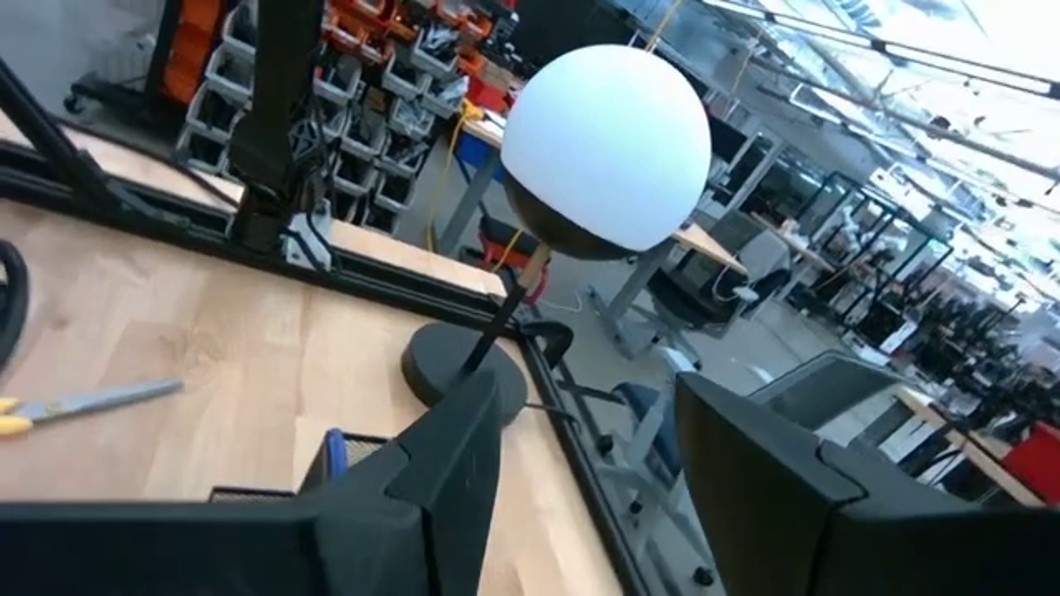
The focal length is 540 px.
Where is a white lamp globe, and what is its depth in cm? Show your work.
Pixel: (605, 148)
Opposite edges: (586, 47), (625, 253)
Apparent size = √((625 - 586)² + (253 - 47)²) = 210 px
Actual size ≈ 18.2 cm
Distance from the camera = focal length × actual size / apparent size = 540 × 18.2 / 210 = 46.8 cm
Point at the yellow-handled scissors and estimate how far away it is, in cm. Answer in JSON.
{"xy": [24, 413], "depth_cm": 34.7}
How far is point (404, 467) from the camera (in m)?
0.065
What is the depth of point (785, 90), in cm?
534.9
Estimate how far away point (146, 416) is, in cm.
39.0
